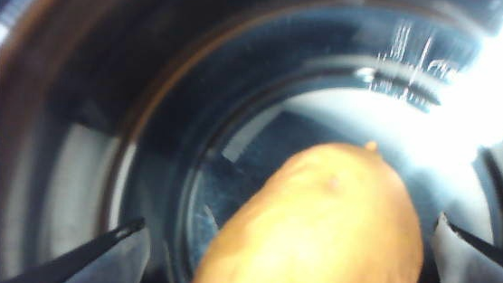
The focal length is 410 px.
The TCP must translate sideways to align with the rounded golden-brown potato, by 6 mm right.
